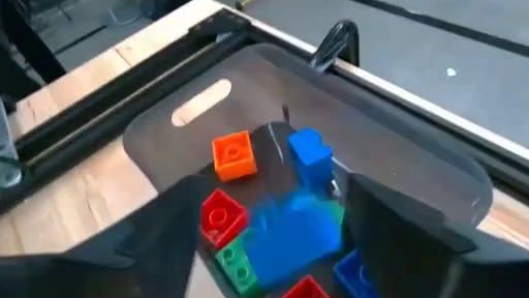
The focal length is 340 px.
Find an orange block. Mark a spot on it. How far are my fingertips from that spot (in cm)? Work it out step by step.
Where the fingertips would meet: pixel (278, 187), depth ≈ 10.9 cm
Orange block: pixel (234, 154), depth ≈ 27.5 cm
Forward = object depth − fingertip depth = 27.5 − 10.9 = 16.6 cm
Right of the fingertips ≈ -2.0 cm
Down from the fingertips ≈ 0.1 cm
Straight-line distance = √(forward² + right² + down²) = √(16.6² + (-2.0)² + 0.1²) = 16.7 cm
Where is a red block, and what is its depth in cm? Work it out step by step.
Position in the image: (222, 214)
Opposite edges: (203, 235), (237, 201)
Size in the image = √((237 − 203)² + (235 − 201)²) = 48 px
True size ≈ 3.2 cm
Depth = focal length × true size / size in the image = 340 × 3.2 / 48 = 22.7 cm
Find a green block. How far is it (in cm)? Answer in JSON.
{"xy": [239, 264], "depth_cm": 20.4}
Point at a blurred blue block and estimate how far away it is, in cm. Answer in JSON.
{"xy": [293, 230], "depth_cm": 21.1}
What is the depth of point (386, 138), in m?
0.281
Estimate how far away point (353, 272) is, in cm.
19.5
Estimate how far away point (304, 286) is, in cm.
19.4
